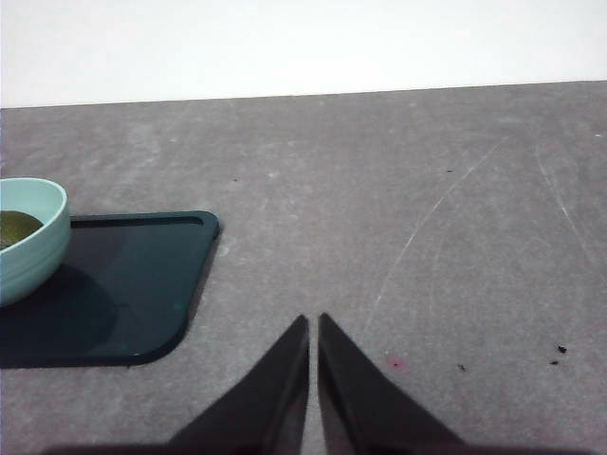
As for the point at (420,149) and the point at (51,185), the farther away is the point at (420,149).
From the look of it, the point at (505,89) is 26.0 inches from the camera.
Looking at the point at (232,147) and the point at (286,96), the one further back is the point at (286,96).
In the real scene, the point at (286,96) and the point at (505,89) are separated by 13.3 inches, point to point.
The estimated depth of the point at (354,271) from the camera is 12.6 inches.
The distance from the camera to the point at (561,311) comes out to 10.9 inches.
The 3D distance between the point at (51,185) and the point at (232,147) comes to 9.2 inches.
